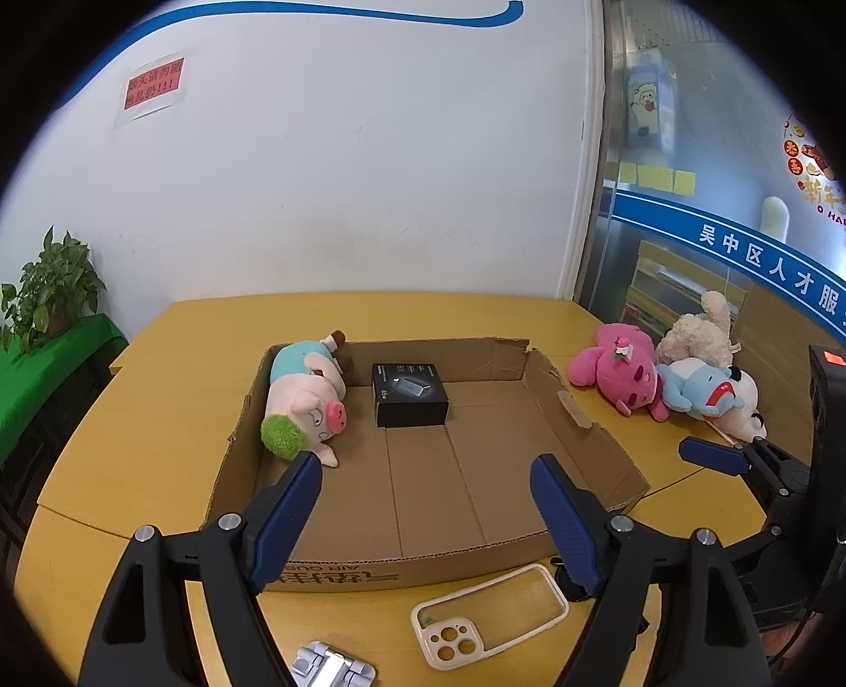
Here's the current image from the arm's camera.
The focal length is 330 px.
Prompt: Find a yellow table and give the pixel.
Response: [158, 422]

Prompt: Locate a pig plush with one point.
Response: [304, 402]

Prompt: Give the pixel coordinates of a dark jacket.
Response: dark jacket not found

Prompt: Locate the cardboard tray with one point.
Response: [550, 381]

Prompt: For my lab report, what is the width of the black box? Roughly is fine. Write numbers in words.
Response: ten centimetres

